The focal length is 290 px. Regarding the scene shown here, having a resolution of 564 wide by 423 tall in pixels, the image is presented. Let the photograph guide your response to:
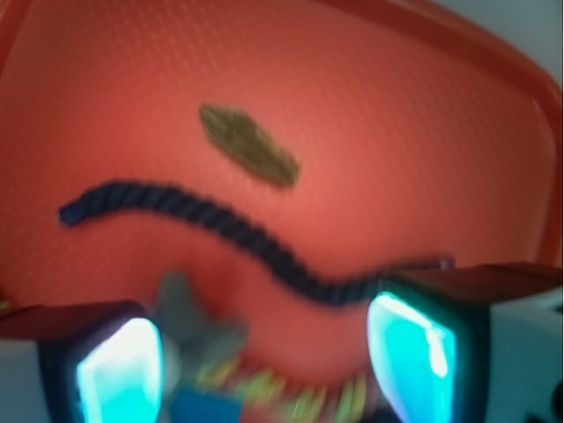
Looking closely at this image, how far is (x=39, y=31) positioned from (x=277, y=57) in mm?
151

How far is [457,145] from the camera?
0.603ft

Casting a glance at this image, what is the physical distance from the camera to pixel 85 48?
16.6 centimetres

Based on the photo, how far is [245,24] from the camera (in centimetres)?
17.2

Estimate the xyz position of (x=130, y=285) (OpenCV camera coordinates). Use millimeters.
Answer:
(-82, 42, 172)

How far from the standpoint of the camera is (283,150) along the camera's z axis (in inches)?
6.94

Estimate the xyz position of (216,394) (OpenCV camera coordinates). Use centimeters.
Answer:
(-3.1, 10.6, 16.8)

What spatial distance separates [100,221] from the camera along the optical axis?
0.559 feet

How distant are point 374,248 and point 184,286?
11.8 cm

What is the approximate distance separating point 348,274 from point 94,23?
0.725 ft

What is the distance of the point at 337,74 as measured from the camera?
0.18m

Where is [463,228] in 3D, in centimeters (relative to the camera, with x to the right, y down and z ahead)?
(12.9, 0.9, 18.6)

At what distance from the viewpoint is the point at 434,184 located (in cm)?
18.4

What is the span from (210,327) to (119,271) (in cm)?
6.4

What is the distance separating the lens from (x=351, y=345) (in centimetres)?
18.2

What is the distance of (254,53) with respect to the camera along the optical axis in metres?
0.17

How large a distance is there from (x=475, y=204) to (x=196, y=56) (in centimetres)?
20.1

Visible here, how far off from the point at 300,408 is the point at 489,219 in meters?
0.18
